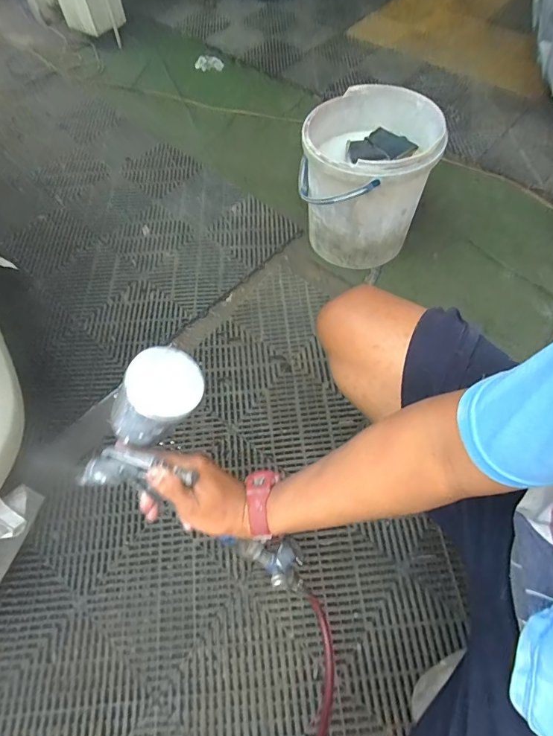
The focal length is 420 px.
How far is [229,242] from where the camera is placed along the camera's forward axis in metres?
1.108

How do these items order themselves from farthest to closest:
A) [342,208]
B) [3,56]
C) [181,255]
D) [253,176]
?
1. [3,56]
2. [253,176]
3. [181,255]
4. [342,208]

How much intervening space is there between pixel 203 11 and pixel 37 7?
0.699 meters

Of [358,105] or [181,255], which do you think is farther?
[181,255]

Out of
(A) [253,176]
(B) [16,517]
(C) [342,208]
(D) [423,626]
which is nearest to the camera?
(B) [16,517]

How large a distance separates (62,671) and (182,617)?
8.28 inches

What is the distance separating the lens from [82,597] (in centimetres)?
75.6

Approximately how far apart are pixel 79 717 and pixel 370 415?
660 millimetres

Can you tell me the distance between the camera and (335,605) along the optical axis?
73.1 cm

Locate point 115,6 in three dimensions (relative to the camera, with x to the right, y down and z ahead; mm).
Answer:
(-596, -1339, 1465)

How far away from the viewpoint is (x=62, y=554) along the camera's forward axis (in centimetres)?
78.8

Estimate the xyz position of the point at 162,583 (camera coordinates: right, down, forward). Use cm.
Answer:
(-20.3, 37.8, 75.8)

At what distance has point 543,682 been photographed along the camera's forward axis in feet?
1.008

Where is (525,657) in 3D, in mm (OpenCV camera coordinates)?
(180, 209, 321)

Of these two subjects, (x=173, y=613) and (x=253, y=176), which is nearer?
(x=173, y=613)

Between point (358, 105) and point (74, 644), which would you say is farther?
point (358, 105)

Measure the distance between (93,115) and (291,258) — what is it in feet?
2.959

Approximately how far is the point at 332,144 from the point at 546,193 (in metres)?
0.596

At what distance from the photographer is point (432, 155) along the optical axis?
815 mm

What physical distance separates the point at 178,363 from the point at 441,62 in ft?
5.106

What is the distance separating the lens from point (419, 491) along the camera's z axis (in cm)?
39.3

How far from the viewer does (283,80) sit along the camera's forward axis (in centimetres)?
143.4

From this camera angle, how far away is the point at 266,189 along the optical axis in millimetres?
1241
